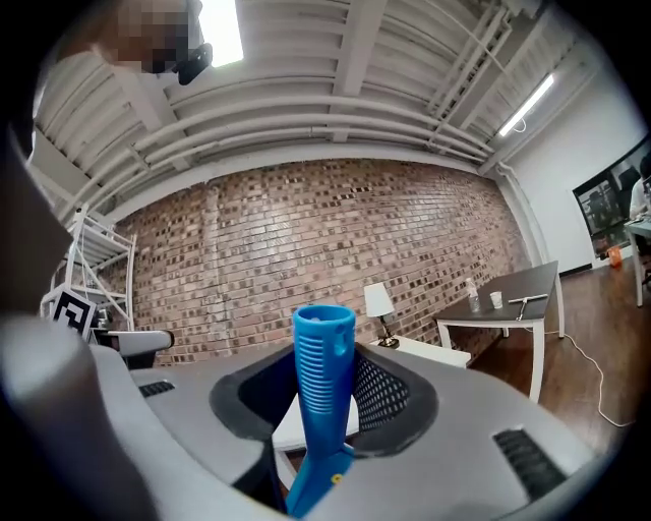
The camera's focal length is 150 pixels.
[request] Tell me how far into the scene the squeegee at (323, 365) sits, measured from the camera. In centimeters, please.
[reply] 7.8 cm.
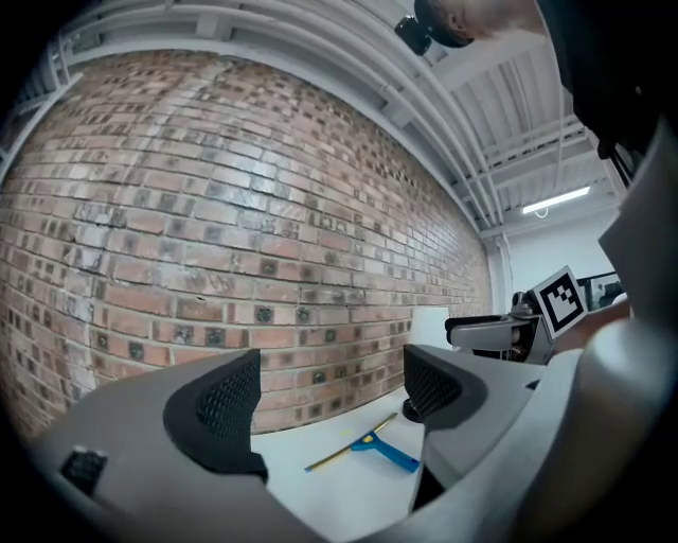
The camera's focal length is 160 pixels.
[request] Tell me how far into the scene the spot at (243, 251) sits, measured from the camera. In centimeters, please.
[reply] 36.6 cm.
